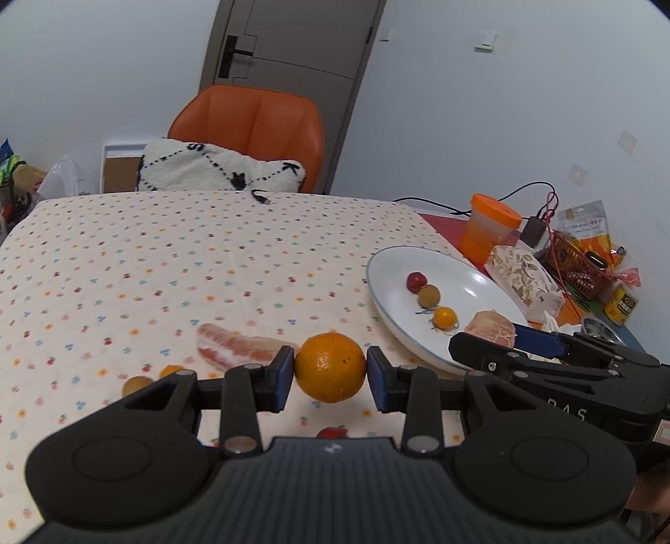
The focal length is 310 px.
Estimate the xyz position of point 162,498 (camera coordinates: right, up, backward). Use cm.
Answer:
(-3.1, -3.9, -3.9)

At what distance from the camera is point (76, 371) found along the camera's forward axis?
0.551ft

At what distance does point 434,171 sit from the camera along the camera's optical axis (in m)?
1.174

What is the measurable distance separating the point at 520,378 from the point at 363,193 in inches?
62.38

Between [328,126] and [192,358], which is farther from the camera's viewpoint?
[328,126]

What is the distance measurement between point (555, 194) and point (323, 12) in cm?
148.7

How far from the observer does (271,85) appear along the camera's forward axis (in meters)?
1.385

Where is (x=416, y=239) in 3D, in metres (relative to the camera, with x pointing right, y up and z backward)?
(0.141, 0.069, -0.517)

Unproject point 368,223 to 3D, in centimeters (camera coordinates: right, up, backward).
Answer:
(5.8, 9.2, -50.4)

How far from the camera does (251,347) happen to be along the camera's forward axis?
0.220m

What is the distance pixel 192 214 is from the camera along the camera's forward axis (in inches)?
15.62

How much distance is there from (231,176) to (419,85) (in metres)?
0.975

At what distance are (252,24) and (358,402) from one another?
1681 millimetres

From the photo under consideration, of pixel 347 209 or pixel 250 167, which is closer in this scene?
pixel 347 209

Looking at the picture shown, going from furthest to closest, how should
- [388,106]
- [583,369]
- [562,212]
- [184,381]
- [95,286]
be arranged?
[388,106]
[562,212]
[95,286]
[583,369]
[184,381]

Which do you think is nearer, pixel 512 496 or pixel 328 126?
pixel 512 496

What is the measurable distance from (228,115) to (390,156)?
0.849 m

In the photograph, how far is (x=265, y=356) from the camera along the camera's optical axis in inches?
8.56

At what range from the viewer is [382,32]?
1319 millimetres

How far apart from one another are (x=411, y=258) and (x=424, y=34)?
135.7 centimetres

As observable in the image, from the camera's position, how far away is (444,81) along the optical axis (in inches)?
41.00

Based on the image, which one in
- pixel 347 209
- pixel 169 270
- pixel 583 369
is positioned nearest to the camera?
pixel 583 369

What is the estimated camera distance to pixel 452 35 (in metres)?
0.940
